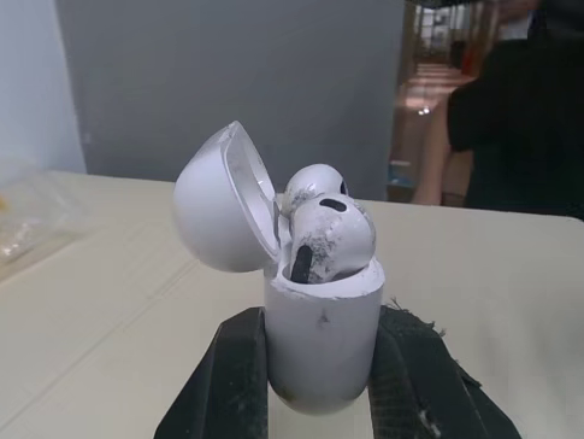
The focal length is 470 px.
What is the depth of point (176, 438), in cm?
6.4
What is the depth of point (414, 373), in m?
0.068
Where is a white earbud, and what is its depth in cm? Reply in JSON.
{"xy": [334, 234], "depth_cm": 7.4}
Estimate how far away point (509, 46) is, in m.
0.846
